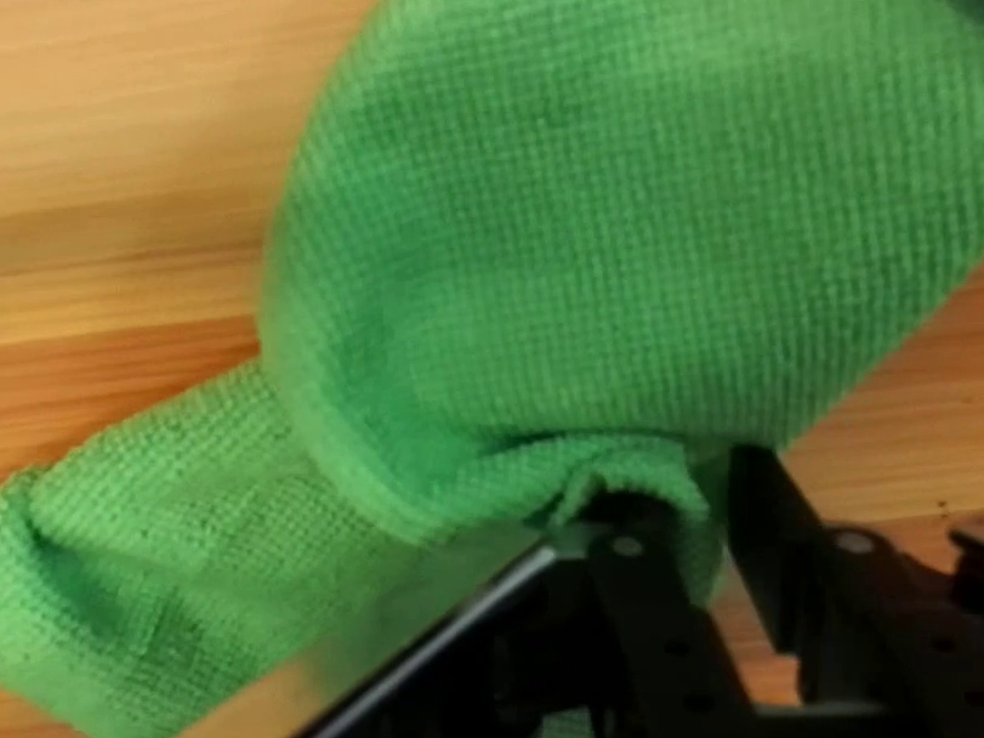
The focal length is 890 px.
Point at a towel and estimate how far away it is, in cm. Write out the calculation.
Position in the image: (658, 181)
Edges: (316, 105), (719, 468)
Apparent size = √((719 - 316)² + (468 - 105)²) = 542 px
Real size ≈ 9.0 cm
Depth = focal length · real size / apparent size = 890 · 9.0 / 542 = 14.8 cm
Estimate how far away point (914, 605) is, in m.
0.10
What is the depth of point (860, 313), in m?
0.15
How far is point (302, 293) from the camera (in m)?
0.14
